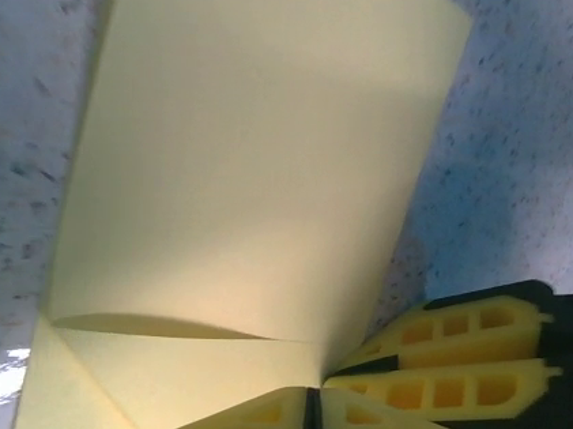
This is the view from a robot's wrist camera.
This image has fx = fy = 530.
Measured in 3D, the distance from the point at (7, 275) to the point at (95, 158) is 27 mm.
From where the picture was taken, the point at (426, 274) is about 176 mm away.
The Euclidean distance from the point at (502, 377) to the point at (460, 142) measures 77 mm.
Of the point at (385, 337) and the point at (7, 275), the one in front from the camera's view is the point at (7, 275).
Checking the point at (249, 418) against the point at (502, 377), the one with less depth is the point at (249, 418).
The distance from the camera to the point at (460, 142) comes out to 171 mm.
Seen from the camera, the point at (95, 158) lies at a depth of 104 mm.
